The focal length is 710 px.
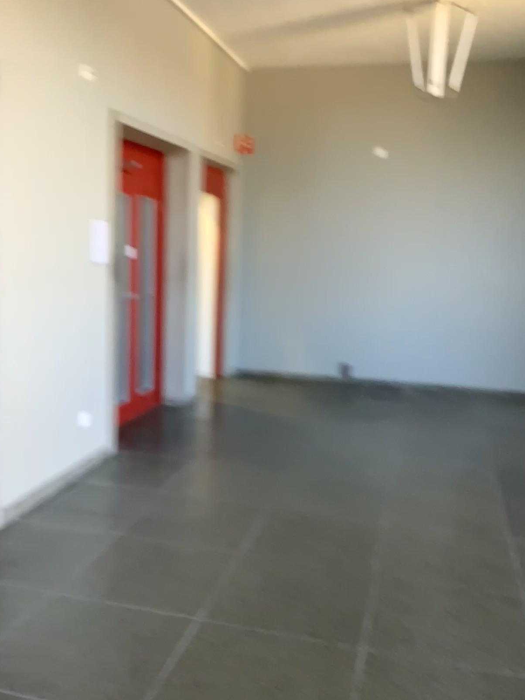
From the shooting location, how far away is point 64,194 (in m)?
4.24

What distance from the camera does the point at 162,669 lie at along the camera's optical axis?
266cm

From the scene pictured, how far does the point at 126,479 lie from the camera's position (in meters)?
4.65

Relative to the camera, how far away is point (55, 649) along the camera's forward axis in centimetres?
274

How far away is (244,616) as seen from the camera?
304 cm

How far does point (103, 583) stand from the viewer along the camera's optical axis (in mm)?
3256

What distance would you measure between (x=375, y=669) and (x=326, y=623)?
334 millimetres

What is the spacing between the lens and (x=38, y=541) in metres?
3.66

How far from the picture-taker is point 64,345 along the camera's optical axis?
4.42 meters

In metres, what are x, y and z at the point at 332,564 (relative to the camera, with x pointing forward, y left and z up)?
(3.57, -0.35, -1.06)

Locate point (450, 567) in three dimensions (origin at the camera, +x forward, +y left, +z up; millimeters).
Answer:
(3590, -936, -1081)

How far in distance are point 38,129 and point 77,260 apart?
90cm

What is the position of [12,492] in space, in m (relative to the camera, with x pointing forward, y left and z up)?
(3.93, 1.39, -0.79)

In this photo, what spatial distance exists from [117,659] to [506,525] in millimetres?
2448

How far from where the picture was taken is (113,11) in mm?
4636

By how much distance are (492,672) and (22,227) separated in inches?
121

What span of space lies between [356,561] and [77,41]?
3.42 m
